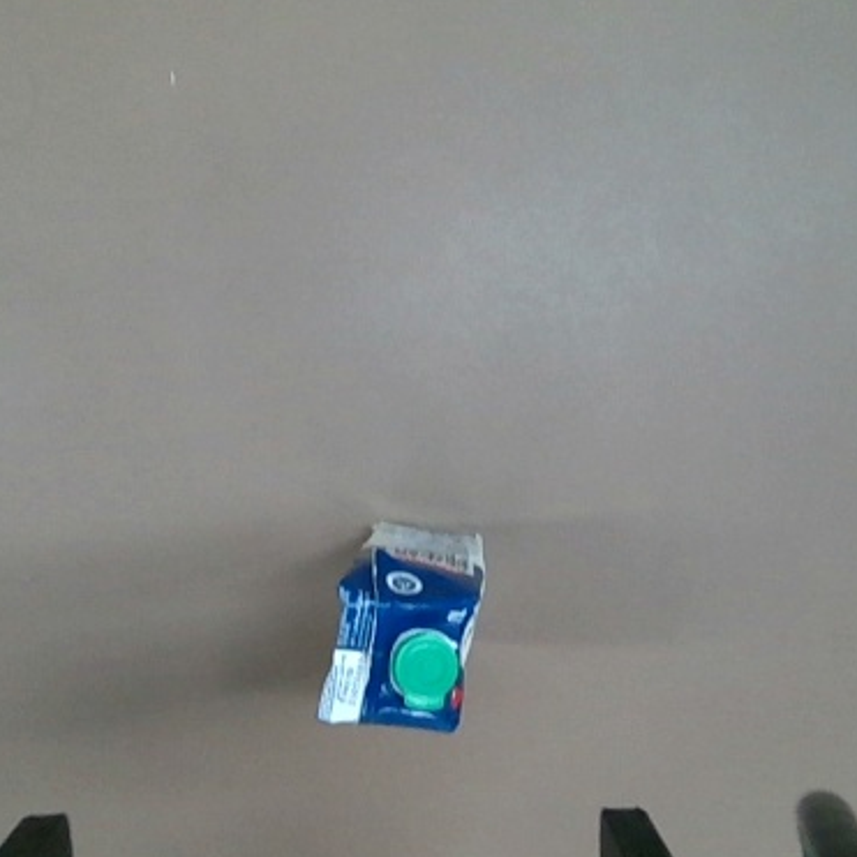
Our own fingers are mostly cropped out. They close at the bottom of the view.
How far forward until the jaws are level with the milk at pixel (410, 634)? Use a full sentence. The forward offset of the milk at pixel (410, 634) from the gripper's fingertips along the approach axis is 9.9 in.
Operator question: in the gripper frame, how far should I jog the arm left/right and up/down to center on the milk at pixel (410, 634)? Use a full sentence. The sideways and vertical offset from the gripper's axis to the milk at pixel (410, 634) is 0.8 in to the right and 1.3 in down.
